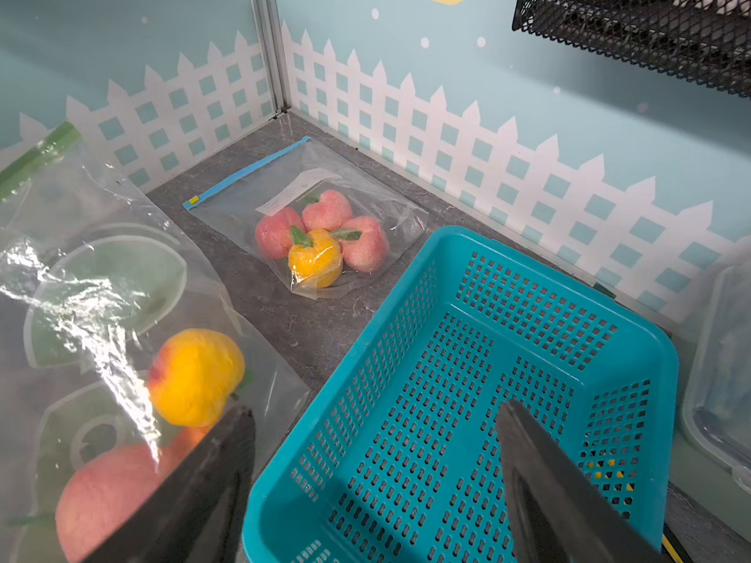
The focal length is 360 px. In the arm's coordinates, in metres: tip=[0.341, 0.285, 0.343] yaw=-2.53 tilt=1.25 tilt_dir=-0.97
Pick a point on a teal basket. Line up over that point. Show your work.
Teal basket: at (379, 486)
Going straight down, the gripper lands at: (363, 562)
Gap right in the image ≈ 0.015 m
Gap up in the image ≈ 0.054 m
Image right, in the arm's axes = (cos(yaw), sin(yaw)) = (cos(-2.53), sin(-2.53)) = (-0.819, -0.574)
Image up, in the arm's axes = (-sin(yaw), cos(yaw)) = (0.574, -0.819)
Move = gap right × image right + gap up × image up = 0.015 × (-0.819, -0.574) + 0.054 × (0.574, -0.819) = (0.019, -0.053) m
New position = tip + move = (0.341, 0.285) + (0.019, -0.053) = (0.360, 0.232) m
Distance to move = √(0.019² + (-0.053)²) = 0.056 m
Lined up before moving (within 0.02 m)? 0.056 ≥ 0.02, so no
